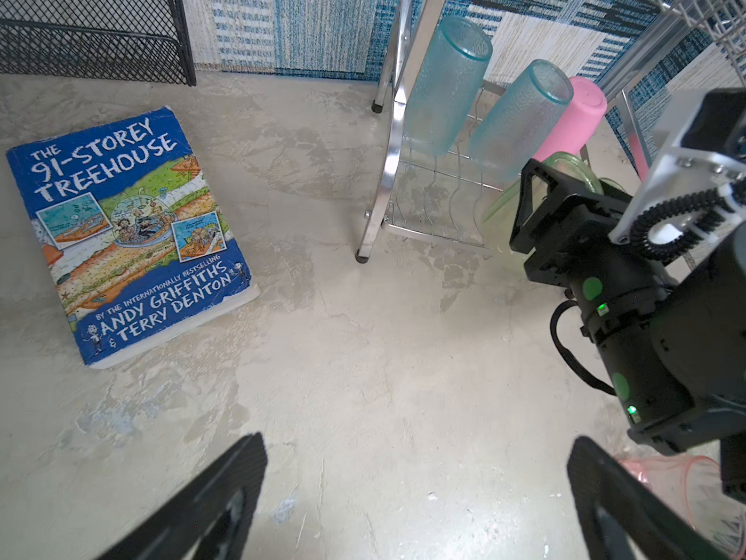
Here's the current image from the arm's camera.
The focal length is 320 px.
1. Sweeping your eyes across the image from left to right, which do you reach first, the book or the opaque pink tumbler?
The book.
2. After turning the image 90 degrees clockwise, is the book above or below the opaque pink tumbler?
Above.
